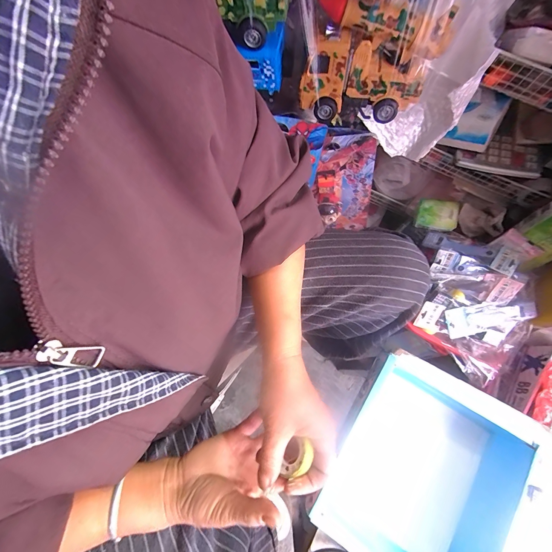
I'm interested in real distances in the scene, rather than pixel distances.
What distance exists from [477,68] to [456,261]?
30.1 cm

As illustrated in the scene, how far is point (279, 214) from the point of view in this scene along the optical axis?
28.2 centimetres

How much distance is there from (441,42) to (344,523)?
558mm

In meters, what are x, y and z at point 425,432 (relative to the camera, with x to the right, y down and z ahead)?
(0.201, 0.210, 0.368)

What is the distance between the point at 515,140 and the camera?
0.466 m

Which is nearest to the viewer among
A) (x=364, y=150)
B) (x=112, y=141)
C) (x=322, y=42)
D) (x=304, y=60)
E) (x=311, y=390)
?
(x=112, y=141)

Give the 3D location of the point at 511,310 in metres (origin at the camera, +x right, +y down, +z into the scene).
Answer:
(0.420, 0.062, 0.491)

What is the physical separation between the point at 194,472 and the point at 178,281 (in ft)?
0.716

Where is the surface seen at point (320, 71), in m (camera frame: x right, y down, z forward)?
(0.053, -0.242, 0.325)

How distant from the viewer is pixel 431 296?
0.504 meters

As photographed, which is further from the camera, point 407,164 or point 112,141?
point 407,164

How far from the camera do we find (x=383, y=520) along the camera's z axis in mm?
342

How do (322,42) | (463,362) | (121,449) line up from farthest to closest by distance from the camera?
(463,362), (322,42), (121,449)

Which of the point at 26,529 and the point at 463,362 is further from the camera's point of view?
the point at 463,362

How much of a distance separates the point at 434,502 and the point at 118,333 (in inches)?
16.84

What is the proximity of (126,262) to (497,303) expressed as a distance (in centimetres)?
59.5

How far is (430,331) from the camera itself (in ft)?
1.709

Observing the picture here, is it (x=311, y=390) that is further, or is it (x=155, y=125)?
(x=311, y=390)

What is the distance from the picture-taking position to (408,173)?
555 millimetres

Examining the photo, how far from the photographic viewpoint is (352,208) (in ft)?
1.907

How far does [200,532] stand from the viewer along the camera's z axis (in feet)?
1.086

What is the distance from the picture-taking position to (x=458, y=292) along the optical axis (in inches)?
19.84

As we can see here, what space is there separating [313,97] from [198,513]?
0.470m
